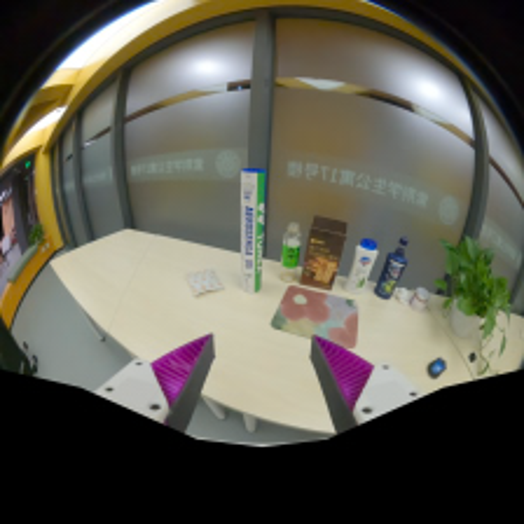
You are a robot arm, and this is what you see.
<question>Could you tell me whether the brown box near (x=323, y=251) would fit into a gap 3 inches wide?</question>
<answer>No</answer>
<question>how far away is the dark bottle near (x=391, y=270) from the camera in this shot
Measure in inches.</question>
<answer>About 23.5 inches</answer>
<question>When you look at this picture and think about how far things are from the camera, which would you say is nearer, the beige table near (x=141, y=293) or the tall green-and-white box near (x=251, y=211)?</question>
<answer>The tall green-and-white box</answer>
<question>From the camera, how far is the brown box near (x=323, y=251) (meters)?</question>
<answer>About 0.629 meters</answer>
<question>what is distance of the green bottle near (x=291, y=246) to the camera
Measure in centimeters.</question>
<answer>About 65.9 centimeters</answer>
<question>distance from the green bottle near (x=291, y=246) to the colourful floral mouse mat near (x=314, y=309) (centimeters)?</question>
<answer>About 21.5 centimeters</answer>
